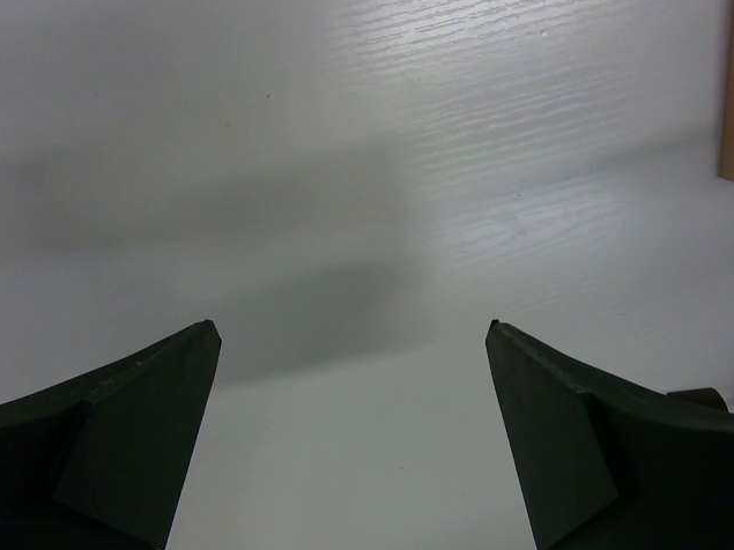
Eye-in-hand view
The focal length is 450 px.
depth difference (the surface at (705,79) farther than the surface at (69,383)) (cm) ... 8.2
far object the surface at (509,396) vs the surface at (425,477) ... surface at (425,477)
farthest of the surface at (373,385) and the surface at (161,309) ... surface at (373,385)
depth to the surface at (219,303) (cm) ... 19.8
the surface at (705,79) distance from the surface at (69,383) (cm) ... 23.7
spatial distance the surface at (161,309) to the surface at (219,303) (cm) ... 2.5
